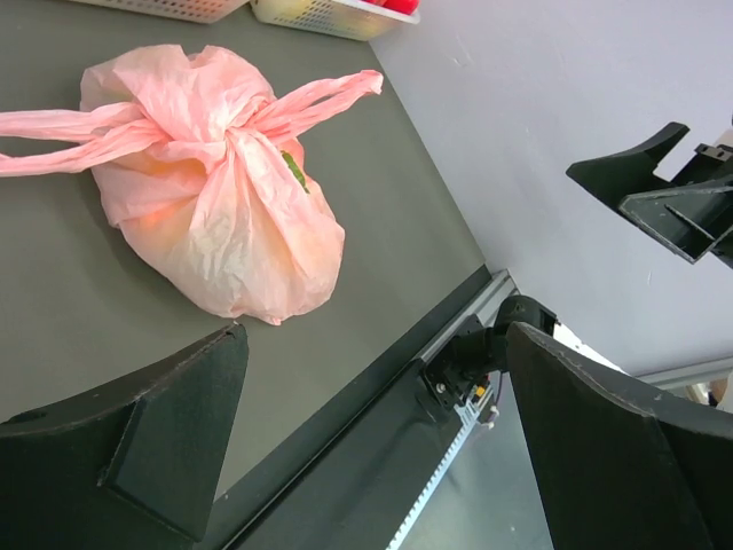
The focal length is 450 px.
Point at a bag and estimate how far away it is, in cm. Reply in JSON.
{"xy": [191, 151], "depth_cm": 31.3}
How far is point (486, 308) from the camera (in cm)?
79.7
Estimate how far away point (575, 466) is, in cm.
9.5
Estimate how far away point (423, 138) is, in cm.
89.6
